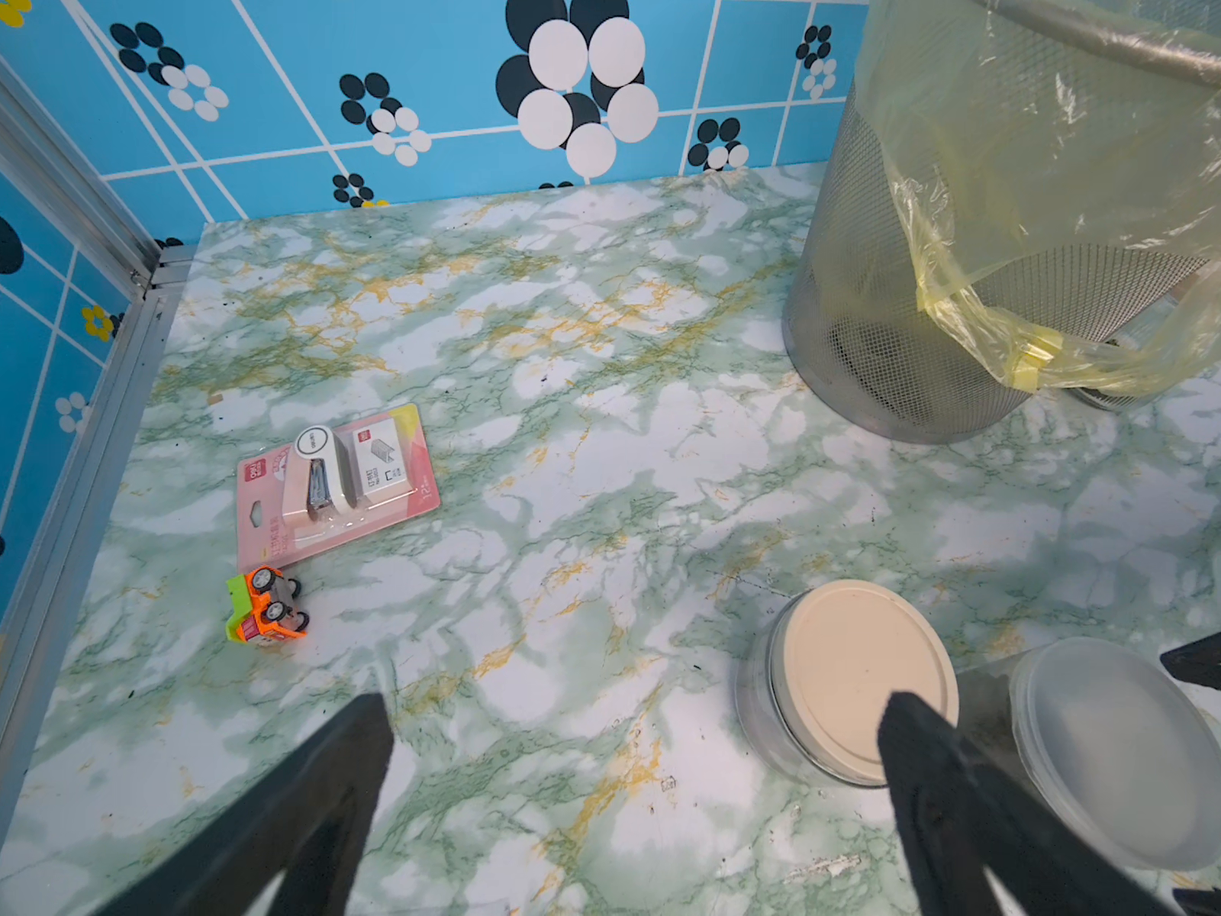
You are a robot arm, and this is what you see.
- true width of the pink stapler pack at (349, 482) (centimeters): 8.6
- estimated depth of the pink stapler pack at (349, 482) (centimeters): 37.9
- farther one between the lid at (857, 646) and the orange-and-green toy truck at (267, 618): orange-and-green toy truck
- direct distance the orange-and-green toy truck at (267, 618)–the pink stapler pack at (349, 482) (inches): 3.8
